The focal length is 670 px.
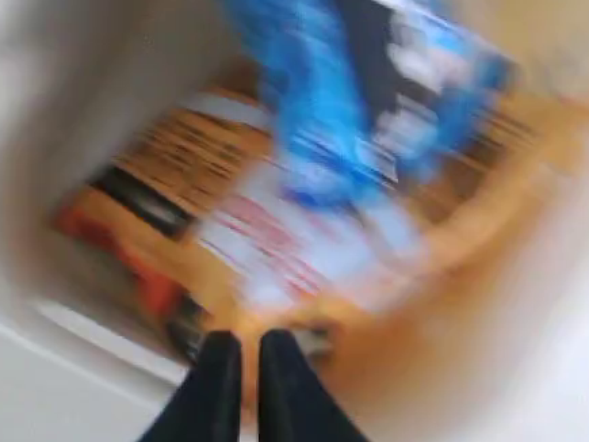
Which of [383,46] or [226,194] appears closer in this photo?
[383,46]

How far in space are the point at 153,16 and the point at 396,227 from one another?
0.545 ft

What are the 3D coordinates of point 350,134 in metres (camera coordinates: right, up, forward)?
(0.013, 0.021, 0.162)

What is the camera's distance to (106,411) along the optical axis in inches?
11.77

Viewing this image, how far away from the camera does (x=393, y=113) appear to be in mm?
165

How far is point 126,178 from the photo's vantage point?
0.22 metres

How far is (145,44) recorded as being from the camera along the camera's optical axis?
0.29 metres

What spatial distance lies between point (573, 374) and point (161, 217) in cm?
23.1

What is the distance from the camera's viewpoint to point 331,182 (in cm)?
17.2

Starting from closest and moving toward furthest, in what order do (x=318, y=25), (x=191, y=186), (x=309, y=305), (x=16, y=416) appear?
1. (x=318, y=25)
2. (x=309, y=305)
3. (x=191, y=186)
4. (x=16, y=416)

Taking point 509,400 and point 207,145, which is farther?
point 509,400

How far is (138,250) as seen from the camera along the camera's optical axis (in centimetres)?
20.9

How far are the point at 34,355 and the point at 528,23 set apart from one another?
0.29 m

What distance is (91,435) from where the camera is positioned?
0.975ft

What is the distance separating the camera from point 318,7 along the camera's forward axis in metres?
0.15

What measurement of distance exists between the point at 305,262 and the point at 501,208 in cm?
5.8

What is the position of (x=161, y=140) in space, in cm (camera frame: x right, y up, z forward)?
(-4.6, 2.8, 22.9)

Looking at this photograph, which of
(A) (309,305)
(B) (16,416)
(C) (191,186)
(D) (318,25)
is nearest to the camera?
(D) (318,25)

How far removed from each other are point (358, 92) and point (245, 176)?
0.06 metres

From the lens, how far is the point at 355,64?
15.7 cm

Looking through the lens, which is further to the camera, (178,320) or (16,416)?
(16,416)

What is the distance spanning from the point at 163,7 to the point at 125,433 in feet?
0.63

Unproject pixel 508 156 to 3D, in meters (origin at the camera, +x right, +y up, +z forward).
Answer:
(0.061, 0.019, 0.195)
